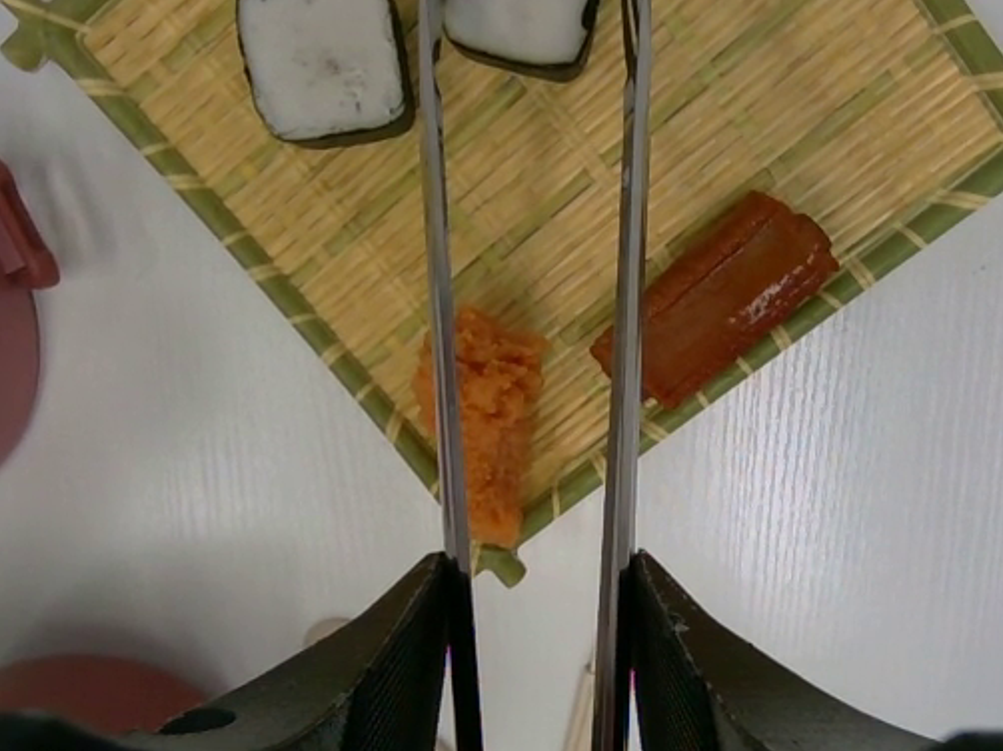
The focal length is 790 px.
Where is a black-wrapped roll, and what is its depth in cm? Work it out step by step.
Pixel: (516, 12)
Endpoints: (444, 27), (592, 27)
Apparent span = 592 - 444 = 148 px
Physical span ≈ 4.0 cm
Distance = focal length · physical span / apparent span = 790 · 4.0 / 148 = 21.4 cm
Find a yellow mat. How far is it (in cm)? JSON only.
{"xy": [776, 92], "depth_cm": 23.0}
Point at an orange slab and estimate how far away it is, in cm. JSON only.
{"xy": [716, 302], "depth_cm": 23.2}
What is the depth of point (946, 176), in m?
0.225
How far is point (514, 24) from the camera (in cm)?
20.9
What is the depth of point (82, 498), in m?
0.283
